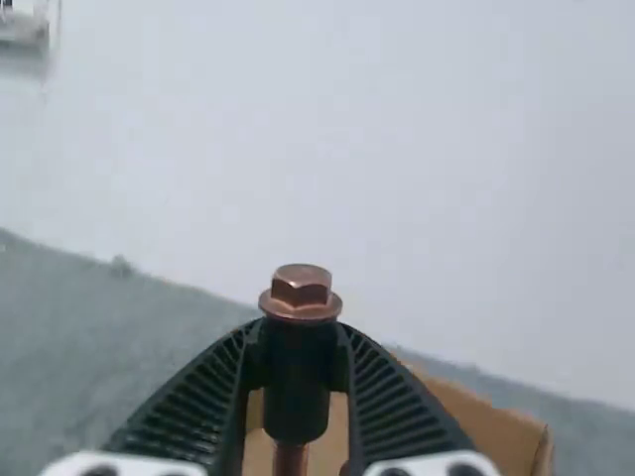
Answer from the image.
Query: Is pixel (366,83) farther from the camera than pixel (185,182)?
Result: No.
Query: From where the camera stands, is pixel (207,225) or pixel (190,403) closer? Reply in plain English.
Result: Going with pixel (190,403).
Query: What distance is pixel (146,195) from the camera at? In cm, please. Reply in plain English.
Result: It's roughly 51.5 centimeters from the lens.
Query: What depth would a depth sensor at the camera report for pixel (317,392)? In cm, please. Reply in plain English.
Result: Somewhere near 11.8 centimeters.
